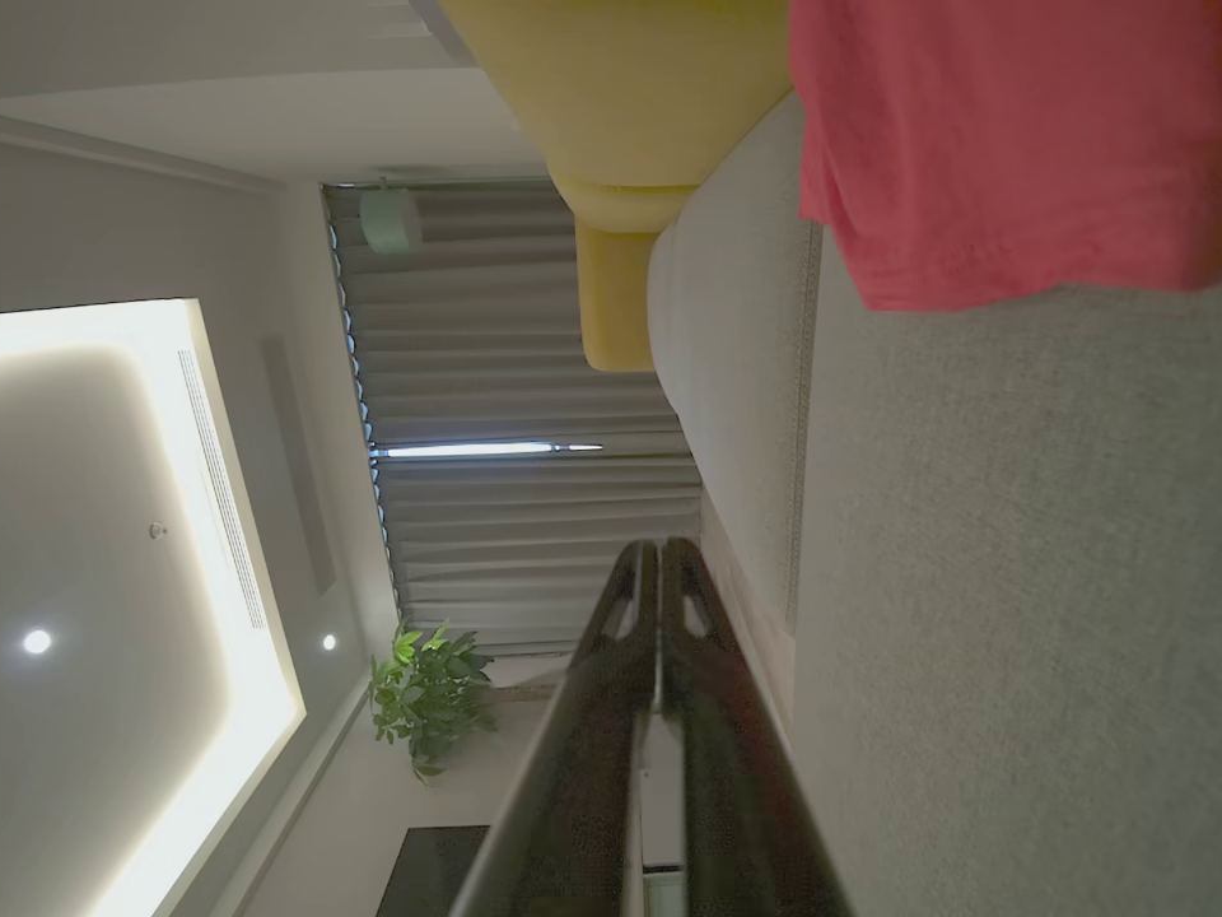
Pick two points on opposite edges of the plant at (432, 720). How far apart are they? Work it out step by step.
Actual size ~ 69.9 cm
Edge pixels: (426, 643), (437, 773)
Apparent size = sqrt((437 - 426)**2 + (773 - 643)**2) = 130 px
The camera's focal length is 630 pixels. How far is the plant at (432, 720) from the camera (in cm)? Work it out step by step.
Depth = focal length * actual size / apparent size = 630 * 69.9 / 130 = 338.7 cm
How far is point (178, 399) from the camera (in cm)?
269.3
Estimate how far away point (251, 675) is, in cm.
317.2
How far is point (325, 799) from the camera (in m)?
3.187
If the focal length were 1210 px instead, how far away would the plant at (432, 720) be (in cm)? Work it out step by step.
Depth = focal length * actual size / apparent size = 1210 * 69.9 / 130 = 650.6 cm
